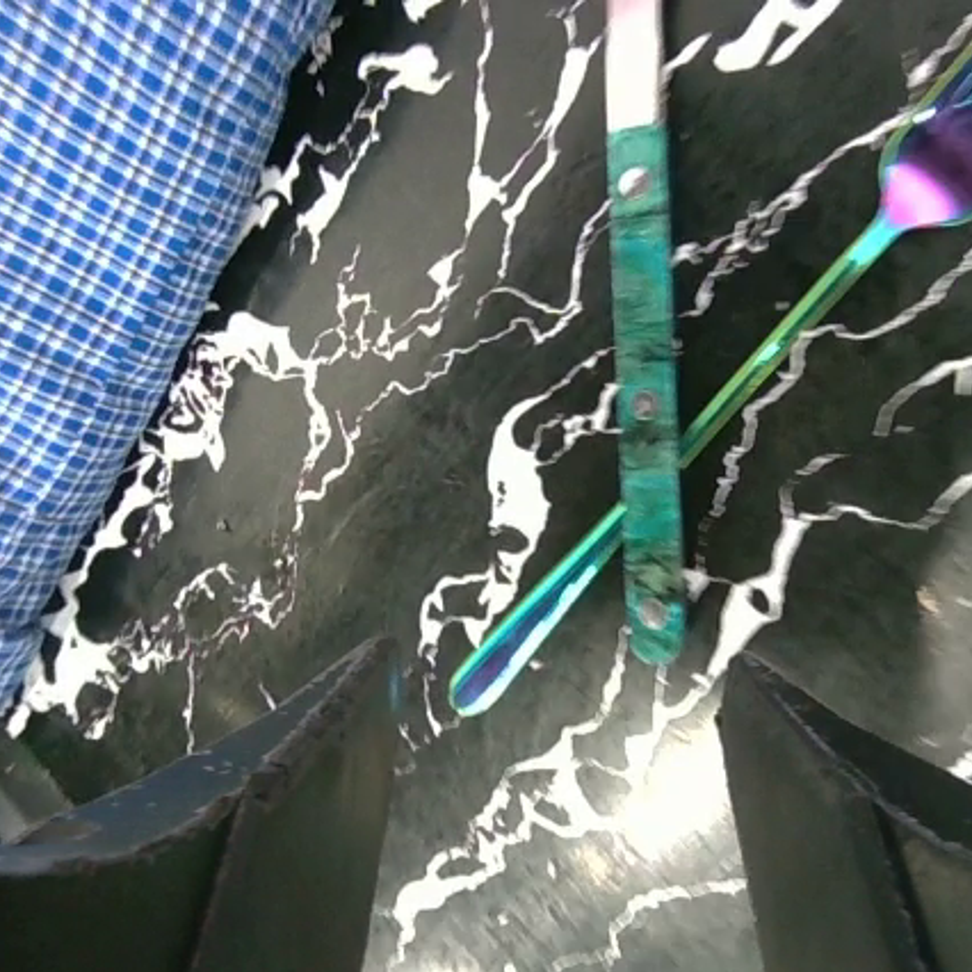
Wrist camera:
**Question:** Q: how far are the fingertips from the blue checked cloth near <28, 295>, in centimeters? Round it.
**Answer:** approximately 15 centimeters

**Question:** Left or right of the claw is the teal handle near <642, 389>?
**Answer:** right

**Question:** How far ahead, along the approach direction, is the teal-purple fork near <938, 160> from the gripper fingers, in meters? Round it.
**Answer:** approximately 0.10 meters

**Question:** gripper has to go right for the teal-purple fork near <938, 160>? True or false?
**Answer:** true

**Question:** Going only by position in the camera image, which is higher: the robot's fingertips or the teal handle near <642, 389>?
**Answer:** the teal handle near <642, 389>

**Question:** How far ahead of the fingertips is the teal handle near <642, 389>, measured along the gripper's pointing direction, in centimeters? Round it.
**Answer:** approximately 7 centimeters

